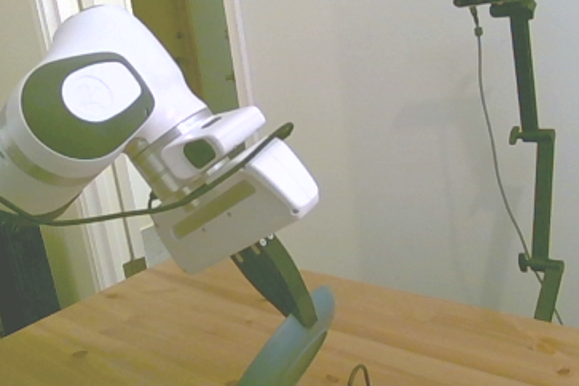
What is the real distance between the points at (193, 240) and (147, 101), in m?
0.162
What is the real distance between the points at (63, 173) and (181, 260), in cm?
19.1
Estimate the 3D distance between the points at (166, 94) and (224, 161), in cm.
8.4
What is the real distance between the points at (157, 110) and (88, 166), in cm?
8.2
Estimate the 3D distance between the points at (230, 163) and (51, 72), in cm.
15.5
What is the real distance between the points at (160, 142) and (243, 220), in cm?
10.0
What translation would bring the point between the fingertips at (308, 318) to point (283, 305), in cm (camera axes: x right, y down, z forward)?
-2.5, -1.4, -0.6
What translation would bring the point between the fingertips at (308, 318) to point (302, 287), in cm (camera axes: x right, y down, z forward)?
-0.6, -3.1, -0.9
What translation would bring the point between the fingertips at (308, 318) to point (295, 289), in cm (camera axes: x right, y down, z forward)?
-1.3, -3.1, -1.5
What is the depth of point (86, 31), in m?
0.529
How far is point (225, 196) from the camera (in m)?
0.561
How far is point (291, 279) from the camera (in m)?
0.586
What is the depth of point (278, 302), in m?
0.599
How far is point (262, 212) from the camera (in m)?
0.539
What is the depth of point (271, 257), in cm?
57.6
